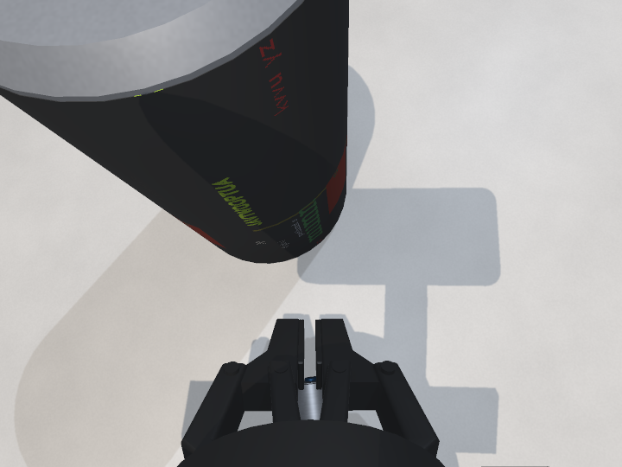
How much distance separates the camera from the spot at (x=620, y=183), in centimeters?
About 15.8 centimeters.

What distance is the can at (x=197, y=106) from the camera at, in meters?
About 0.053 meters.

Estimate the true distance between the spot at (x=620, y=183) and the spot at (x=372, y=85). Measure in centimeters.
About 11.1 centimeters.

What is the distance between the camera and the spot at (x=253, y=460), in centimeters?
About 6.8 centimeters.

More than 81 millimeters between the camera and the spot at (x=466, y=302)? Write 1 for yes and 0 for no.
1

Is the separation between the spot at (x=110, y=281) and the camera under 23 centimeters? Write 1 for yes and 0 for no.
1

